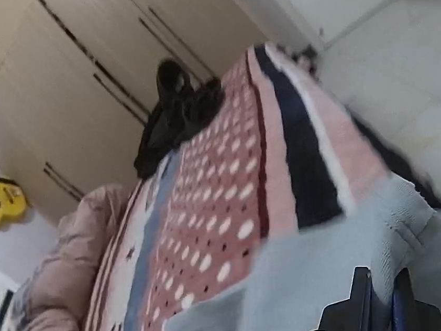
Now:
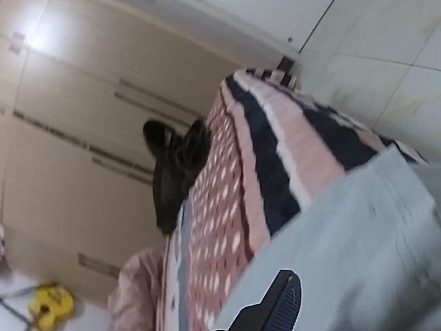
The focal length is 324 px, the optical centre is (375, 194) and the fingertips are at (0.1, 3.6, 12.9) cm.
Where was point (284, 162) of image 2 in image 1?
[329, 168]
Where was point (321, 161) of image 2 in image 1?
[379, 184]
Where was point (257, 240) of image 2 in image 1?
[280, 241]
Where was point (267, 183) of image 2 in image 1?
[302, 182]
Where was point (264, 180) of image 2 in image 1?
[297, 176]
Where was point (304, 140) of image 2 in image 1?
[358, 153]
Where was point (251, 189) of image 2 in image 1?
[278, 180]
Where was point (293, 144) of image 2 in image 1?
[341, 151]
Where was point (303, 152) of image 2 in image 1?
[357, 167]
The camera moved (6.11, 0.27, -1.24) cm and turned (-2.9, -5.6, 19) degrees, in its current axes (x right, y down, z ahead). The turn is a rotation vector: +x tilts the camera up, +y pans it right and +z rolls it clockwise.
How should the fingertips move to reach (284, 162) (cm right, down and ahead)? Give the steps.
In image 1: (329, 168)
Lens distortion: small
Without the rotation = (329, 168) rotated by (2.9, 5.6, -19) degrees = (352, 163)
Shift in x = 352 - 284 = 68 px
Pixels from centre = 352 - 375 = -23 px
Depth = (focal length * move right - pixels from centre * move ahead) / shift = (324 * 6.11 - (-23) * (-1.24)) / 68 = (1979.64 - 28.52) / 68 = 1951.12 / 68 = 28.7 cm
Right of the camera ~ -8.3 cm
Down from the camera ~ -2.9 cm
From the fingertips = (right, down, depth) - fingertips = (-8.3, -2.9, 28.7) - (0.1, 3.6, 12.9) = (-8.4, -6.5, 15.8) cm
Is that point where the fingertips would close? no
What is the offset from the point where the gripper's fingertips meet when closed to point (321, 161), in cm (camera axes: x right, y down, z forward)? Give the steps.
In image 1: (379, 184)
Lens distortion: small
Without the rotation = (379, 184) rotated by (2.9, 5.6, -19) degrees = (404, 162)
Shift in x = 404 - 321 = 83 px
Pixels from centre = 404 - 375 = 29 px
Depth = (focal length * move right - pixels from centre * move ahead) / shift = (324 * 6.11 - 29 * (-1.24)) / 83 = (1979.64 - (-35.96)) / 83 = 2015.6 / 83 = 24.3 cm
Right of the camera = (x - centre x) * depth / focal length = (321 - 375) * 24.3 / 324 = -4.0 cm
Down from the camera = (y - centre y) * depth / focal length = (161 - 194) * 24.3 / 324 = -2.5 cm
From the fingertips = (right, down, depth) - fingertips = (-4.0, -2.5, 24.3) - (0.1, 3.6, 12.9) = (-4.1, -6.1, 11.4) cm
Is that point where the fingertips would close? no
